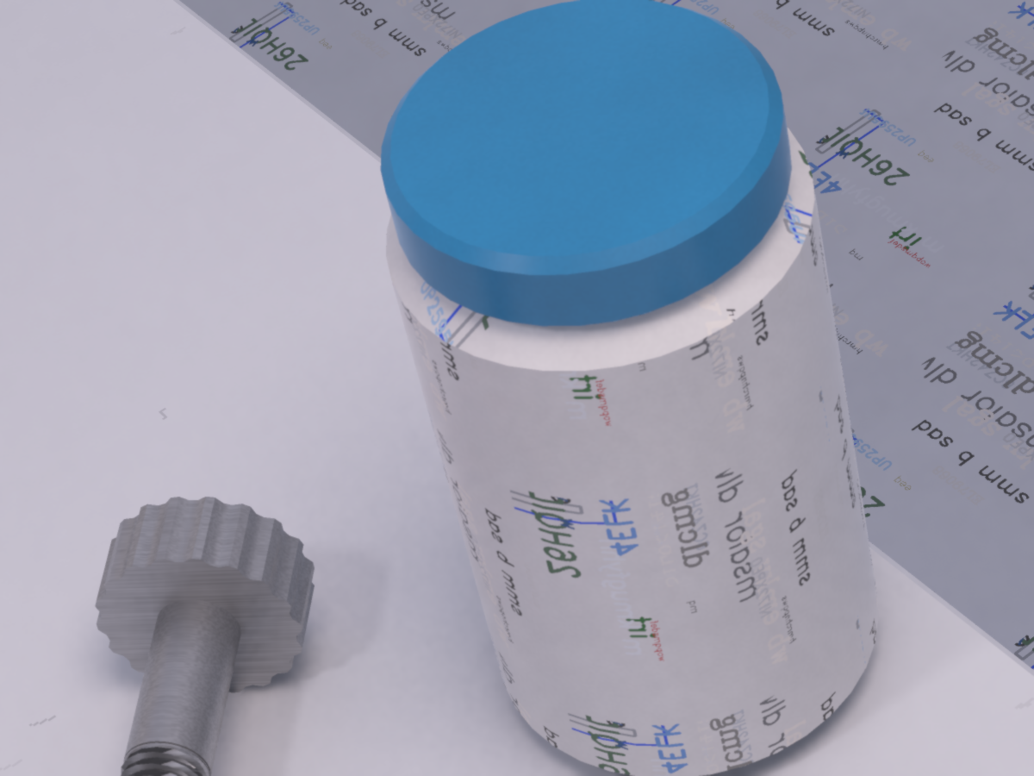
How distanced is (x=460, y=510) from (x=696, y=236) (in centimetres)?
8.4

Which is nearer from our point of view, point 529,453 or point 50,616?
point 529,453

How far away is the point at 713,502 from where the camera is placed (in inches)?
22.01

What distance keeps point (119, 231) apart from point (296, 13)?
1.524 m

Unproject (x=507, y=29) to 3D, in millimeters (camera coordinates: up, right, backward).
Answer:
(58, -2, -563)

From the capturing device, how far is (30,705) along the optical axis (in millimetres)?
652

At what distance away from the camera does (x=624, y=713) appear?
59.6 centimetres

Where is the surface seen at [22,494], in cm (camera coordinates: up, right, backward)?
(-2.1, -9.8, -69.2)

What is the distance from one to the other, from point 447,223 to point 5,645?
17.4 centimetres

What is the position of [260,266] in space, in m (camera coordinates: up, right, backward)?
(0.025, -0.054, -0.727)

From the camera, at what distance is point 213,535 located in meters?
0.624

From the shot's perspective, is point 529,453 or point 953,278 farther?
point 953,278

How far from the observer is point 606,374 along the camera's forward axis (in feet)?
1.755

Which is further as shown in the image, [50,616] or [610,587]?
[50,616]

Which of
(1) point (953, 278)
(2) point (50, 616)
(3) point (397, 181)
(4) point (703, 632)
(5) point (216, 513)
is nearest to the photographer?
(3) point (397, 181)

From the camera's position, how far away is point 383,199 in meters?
0.734

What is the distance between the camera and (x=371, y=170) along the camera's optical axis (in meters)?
0.742

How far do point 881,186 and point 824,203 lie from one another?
0.036m

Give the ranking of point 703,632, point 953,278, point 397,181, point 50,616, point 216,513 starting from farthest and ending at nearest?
1. point 953,278
2. point 50,616
3. point 216,513
4. point 703,632
5. point 397,181

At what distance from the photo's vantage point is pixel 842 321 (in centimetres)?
197.0

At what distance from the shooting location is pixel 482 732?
0.629 metres

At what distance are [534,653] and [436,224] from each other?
9.6 cm
